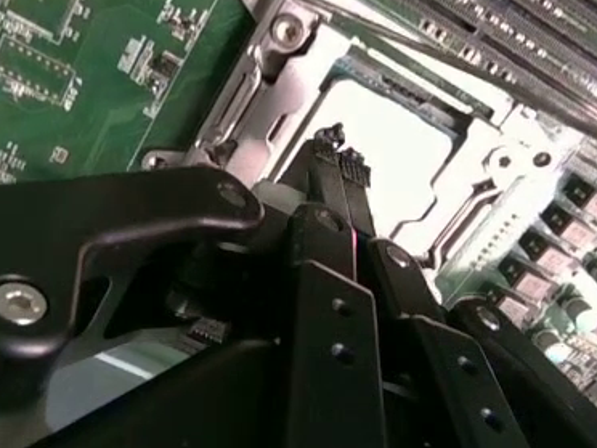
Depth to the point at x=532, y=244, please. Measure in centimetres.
roughly 19.6 centimetres

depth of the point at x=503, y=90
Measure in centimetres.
roughly 17.3 centimetres

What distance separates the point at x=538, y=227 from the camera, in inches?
roughly 7.7 inches

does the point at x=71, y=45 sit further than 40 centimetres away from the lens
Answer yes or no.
no

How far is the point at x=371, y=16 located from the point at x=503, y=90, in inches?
roughly 1.6 inches

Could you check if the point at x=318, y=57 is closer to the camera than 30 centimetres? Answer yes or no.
yes

